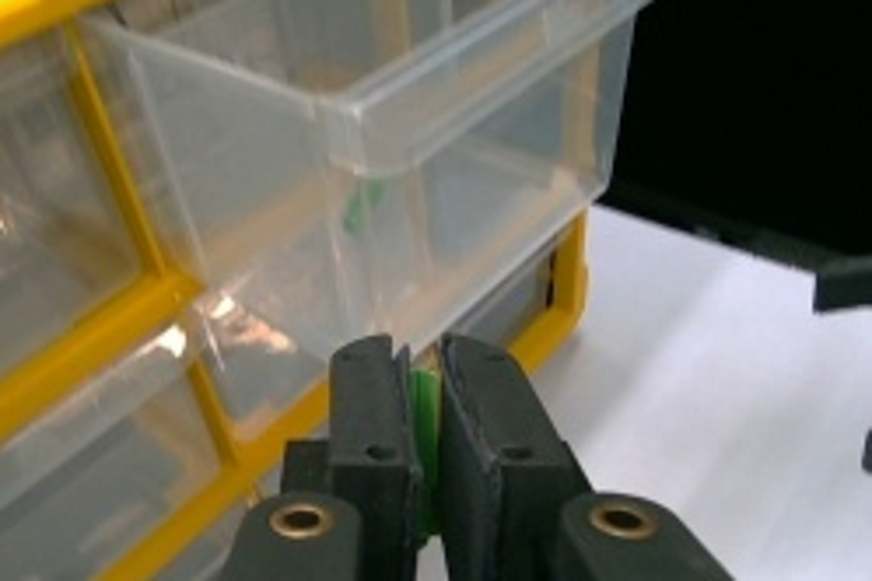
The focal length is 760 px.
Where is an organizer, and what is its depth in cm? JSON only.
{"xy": [393, 85], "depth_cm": 13.6}
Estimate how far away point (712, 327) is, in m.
0.478
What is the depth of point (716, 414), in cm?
43.1
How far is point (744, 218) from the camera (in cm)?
134.6
